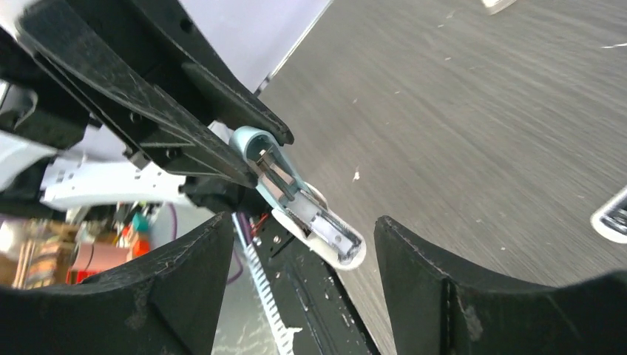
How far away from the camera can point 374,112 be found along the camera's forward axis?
1.492 feet

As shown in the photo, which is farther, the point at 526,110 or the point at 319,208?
the point at 526,110

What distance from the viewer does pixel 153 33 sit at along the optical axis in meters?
0.17

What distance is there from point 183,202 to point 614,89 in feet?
1.62

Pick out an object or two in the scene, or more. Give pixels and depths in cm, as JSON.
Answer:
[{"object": "stapler", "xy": [285, 186], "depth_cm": 18.4}]

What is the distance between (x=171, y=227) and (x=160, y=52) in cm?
63.9

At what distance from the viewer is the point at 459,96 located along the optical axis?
377 mm

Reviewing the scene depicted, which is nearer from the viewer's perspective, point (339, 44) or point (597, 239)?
point (597, 239)

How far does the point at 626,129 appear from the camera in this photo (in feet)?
0.89

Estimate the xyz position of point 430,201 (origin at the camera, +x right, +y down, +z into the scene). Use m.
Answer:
(0.138, 0.023, 0.365)

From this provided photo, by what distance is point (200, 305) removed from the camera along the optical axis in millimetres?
103

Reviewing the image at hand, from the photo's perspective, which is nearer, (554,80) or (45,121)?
(45,121)

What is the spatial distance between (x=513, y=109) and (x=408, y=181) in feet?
0.44

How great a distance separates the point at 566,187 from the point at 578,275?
7.7 centimetres

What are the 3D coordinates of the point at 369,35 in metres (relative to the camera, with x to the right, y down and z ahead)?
(0.094, -0.230, 0.503)

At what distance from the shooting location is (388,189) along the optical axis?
406 mm

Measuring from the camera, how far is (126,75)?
0.496ft

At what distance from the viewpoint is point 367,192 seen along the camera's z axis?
42.5 centimetres
